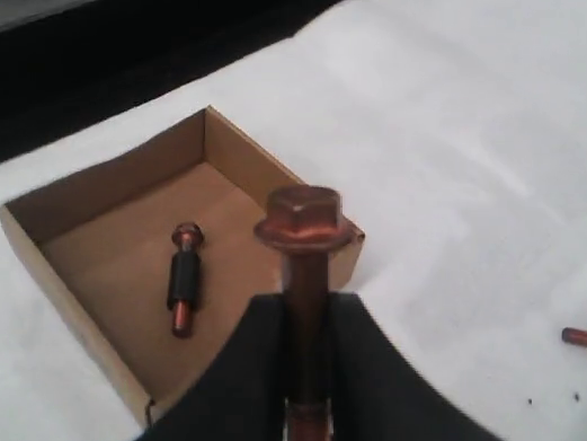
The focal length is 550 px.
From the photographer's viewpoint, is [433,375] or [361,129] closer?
[433,375]

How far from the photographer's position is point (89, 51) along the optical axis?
0.46 m

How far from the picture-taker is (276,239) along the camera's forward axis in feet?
0.34

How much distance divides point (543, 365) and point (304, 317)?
0.943ft

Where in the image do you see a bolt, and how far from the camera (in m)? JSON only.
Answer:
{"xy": [302, 264], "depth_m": 0.105}

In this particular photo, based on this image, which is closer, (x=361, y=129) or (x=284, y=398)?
(x=284, y=398)

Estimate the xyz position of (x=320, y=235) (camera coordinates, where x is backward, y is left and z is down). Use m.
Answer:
(-0.103, -0.005, 0.003)

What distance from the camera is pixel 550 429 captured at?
321mm

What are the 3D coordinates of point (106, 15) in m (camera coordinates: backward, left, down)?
(-0.448, 0.153, -0.168)

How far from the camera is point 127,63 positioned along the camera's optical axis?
485 millimetres

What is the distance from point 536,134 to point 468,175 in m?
0.09

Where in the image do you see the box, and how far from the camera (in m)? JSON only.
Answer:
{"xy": [106, 176], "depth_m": 0.354}

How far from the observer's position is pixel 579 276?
38.6cm

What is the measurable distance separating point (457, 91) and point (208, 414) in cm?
46.4

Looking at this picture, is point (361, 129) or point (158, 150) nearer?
point (158, 150)

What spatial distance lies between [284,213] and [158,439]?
4.5 centimetres

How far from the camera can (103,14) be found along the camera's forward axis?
0.45m

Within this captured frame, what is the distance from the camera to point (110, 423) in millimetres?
296

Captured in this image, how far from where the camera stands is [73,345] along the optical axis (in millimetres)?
319
